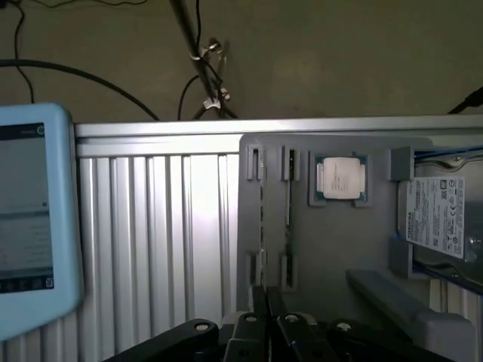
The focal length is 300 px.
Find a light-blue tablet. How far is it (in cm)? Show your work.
Pixel: (41, 262)
Edge pixels: (41, 104), (41, 324)
Span in the image = 324 - 104 = 220 px
True span ≈ 21.4 cm
Distance = focal length * true span / span in the image = 300 * 21.4 / 220 = 29.2 cm
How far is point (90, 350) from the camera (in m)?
0.320
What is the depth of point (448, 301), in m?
0.322
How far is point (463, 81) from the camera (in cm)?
117.3
